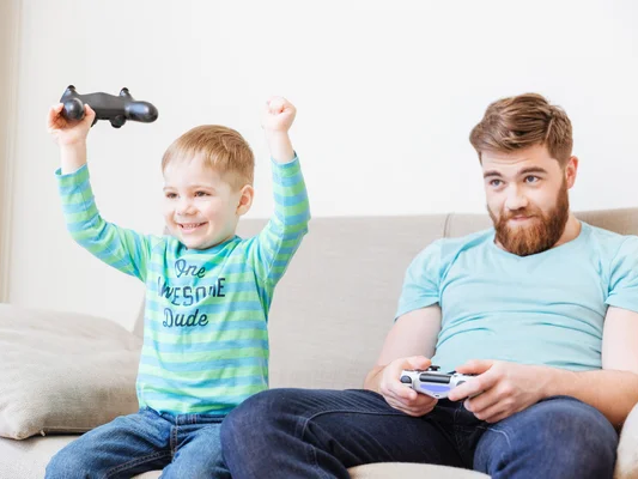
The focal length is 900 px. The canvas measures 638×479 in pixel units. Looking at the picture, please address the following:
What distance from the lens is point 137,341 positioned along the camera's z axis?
7.39ft

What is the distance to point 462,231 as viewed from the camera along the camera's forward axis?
2027 millimetres

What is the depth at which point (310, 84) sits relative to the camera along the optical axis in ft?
8.75

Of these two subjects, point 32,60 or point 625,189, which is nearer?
point 625,189

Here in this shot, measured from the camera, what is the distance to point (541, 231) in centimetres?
174

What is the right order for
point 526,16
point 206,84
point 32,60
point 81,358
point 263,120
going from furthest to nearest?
point 32,60 → point 206,84 → point 526,16 → point 81,358 → point 263,120

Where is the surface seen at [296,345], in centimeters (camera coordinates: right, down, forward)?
(-5, 25, 211)

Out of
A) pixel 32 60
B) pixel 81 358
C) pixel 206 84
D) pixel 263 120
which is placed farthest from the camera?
pixel 32 60

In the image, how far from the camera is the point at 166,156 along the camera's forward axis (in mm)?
1668

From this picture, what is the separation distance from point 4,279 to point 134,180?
2.68ft

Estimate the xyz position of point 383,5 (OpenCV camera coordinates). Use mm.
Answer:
(182, -657, 2527)

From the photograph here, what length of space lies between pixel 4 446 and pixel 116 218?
1.63 metres

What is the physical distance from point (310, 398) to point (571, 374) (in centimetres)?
42

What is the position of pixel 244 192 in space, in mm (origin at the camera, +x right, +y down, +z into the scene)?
(-138, -88, 1673)

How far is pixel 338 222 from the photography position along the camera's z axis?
2.23 metres

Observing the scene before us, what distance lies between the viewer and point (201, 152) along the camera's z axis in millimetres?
1634

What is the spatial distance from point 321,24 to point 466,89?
0.55 meters

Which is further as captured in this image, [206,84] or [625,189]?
[206,84]

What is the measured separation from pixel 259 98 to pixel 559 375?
163 cm

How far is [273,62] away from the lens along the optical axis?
2.77 metres

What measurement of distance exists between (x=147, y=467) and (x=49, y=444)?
8.9 inches

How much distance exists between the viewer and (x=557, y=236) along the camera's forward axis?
1.75 metres
